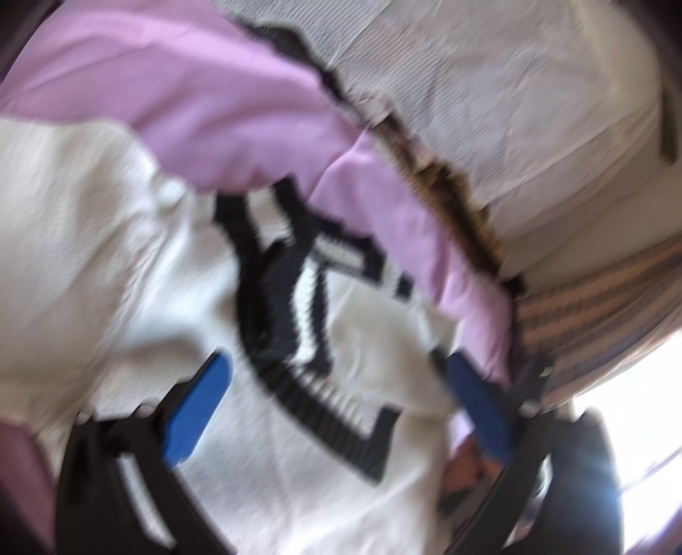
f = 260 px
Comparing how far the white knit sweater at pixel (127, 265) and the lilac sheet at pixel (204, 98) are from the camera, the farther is the lilac sheet.
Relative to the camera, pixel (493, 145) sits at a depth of 42.8 centimetres.
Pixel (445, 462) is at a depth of 21.9 centimetres.
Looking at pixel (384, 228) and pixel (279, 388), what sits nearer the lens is pixel (279, 388).
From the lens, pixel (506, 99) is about 34.5 centimetres away.
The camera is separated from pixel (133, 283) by 7.9 centimetres.
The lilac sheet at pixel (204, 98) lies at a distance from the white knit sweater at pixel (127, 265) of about 17.9 centimetres.
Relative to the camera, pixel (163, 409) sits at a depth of 6.2 centimetres.
